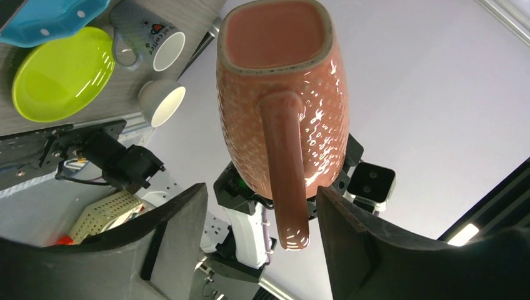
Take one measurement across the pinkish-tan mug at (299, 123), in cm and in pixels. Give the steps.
True span ≈ 6.9 cm
Opposite edges: (222, 128), (348, 120)
Apparent span = √((348 − 222)² + (128 − 120)²) = 126 px
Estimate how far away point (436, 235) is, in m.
0.833
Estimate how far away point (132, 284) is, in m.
0.061
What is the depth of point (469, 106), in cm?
72.3
